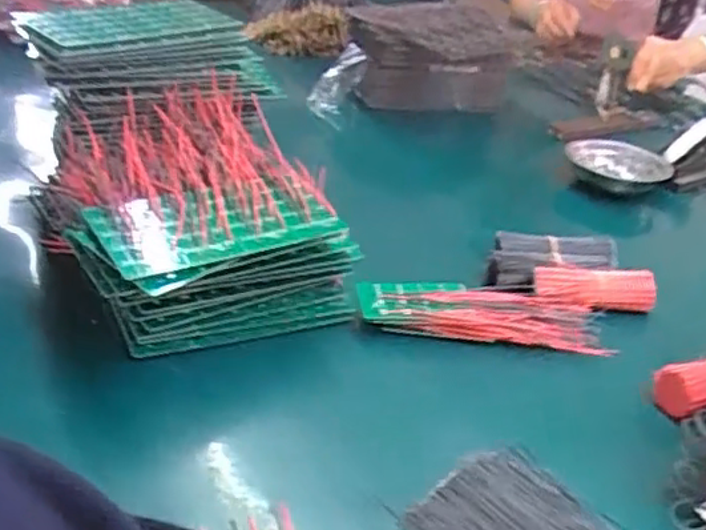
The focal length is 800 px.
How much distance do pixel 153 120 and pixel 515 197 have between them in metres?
0.625

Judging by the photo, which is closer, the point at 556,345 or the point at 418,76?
the point at 556,345

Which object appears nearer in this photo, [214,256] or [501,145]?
[214,256]

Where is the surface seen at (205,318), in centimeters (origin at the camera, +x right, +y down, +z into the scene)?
(-12.1, 4.4, 65.2)

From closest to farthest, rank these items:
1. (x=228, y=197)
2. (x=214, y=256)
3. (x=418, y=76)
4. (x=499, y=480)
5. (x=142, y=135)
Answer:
(x=499, y=480), (x=214, y=256), (x=228, y=197), (x=142, y=135), (x=418, y=76)

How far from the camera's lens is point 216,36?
775 millimetres

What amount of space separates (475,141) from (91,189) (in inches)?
26.47

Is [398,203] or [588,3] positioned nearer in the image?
[398,203]

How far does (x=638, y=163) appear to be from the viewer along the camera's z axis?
1.037 m

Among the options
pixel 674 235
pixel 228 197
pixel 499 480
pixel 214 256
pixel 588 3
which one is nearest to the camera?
pixel 499 480

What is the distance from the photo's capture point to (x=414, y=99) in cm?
118.5

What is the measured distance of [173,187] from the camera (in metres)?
0.663

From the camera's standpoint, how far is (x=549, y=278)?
2.482 ft

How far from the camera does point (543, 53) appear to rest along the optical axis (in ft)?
4.860

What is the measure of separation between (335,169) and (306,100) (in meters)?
0.119

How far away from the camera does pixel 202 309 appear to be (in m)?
0.649

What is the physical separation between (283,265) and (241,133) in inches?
6.44

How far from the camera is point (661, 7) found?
1.513 metres

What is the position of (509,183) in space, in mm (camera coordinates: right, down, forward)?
(233, -122, 1195)

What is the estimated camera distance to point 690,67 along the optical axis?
1.320 meters

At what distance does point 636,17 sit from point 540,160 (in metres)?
0.527

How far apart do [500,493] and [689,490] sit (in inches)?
5.46

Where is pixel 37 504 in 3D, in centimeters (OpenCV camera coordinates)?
(-8.5, 6.4, 21.4)
